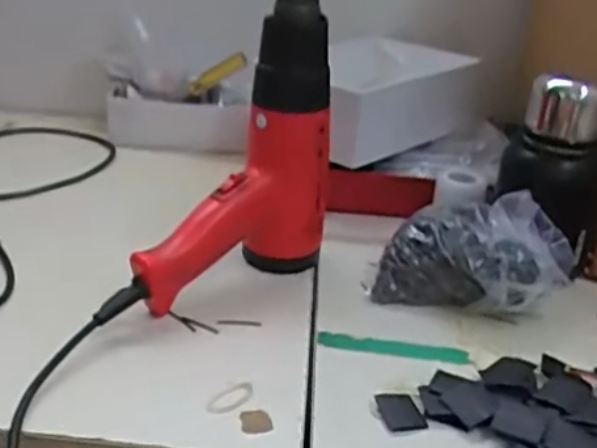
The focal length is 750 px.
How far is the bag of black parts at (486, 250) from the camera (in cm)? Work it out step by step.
Edges: (381, 254), (577, 254)
Physical size ≈ 16.4 cm
Size in pixels = 577 − 381 = 196 px
Depth = focal length × physical size ÷ size in pixels = 750 × 16.4 ÷ 196 = 62.8 cm
